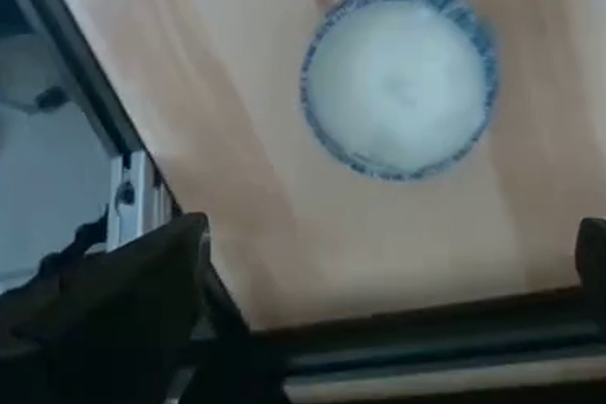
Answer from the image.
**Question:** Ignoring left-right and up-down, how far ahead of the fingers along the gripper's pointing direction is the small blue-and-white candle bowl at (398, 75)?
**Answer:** About 8.3 cm.

